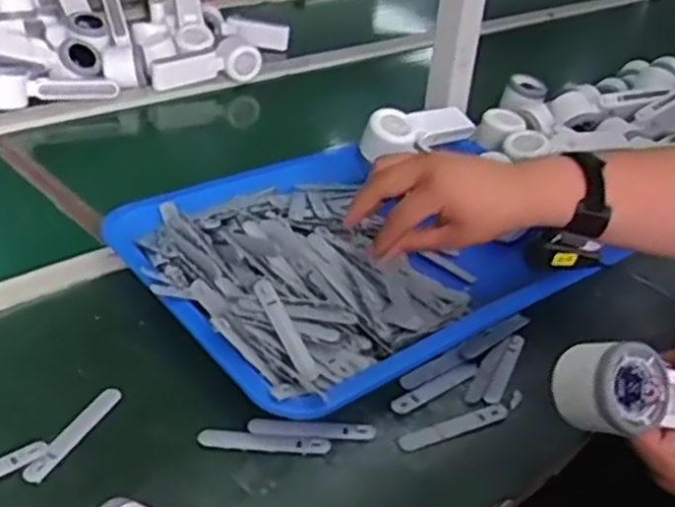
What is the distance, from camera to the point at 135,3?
1.503 meters

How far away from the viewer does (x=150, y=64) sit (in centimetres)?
110.9

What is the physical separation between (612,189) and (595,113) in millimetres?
291

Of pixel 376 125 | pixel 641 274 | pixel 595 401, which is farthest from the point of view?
pixel 376 125

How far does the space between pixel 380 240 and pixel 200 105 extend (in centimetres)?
58.2

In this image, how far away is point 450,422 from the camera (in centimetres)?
60.2

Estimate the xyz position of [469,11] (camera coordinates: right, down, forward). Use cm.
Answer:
(16.2, -29.6, 93.0)

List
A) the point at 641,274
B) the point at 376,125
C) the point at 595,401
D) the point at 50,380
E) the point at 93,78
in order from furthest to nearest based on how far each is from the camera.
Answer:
the point at 93,78
the point at 376,125
the point at 641,274
the point at 50,380
the point at 595,401

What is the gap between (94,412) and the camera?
0.582m

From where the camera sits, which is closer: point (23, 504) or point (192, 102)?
point (23, 504)

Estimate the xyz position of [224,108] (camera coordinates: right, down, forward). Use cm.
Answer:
(-17.6, -22.6, 120.7)

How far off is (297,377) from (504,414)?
0.173 meters

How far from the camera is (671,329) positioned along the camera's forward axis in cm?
78.4

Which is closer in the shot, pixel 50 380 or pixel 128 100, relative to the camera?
pixel 50 380

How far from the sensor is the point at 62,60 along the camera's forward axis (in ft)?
3.512

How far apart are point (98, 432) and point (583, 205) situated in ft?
1.474

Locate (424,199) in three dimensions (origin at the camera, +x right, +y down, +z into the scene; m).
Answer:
(0.075, -0.047, 0.659)

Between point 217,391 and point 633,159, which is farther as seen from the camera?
point 633,159

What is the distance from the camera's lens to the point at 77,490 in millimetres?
529

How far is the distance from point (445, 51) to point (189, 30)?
0.450 meters

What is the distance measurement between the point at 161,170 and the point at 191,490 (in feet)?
2.294

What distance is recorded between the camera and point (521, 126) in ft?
3.368

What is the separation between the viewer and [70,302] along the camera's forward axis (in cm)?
69.2
